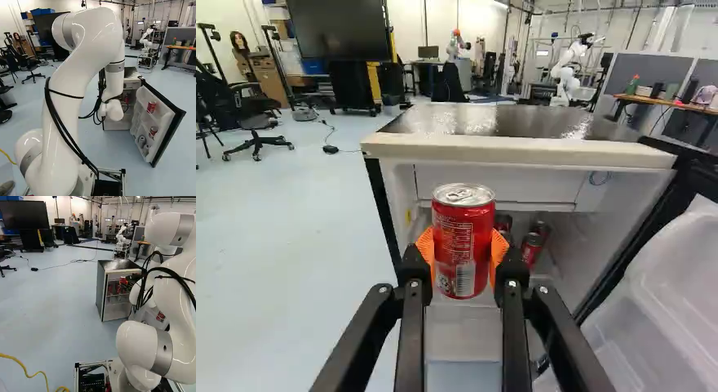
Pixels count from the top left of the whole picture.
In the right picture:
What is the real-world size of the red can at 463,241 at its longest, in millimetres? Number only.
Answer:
104
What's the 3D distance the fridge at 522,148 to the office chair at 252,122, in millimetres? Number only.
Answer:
2931
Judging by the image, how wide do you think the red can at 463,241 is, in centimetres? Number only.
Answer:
4.8
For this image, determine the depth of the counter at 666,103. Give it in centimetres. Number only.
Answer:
203.5
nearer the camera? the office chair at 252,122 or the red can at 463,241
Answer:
red can
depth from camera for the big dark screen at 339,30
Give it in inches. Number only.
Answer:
116.7
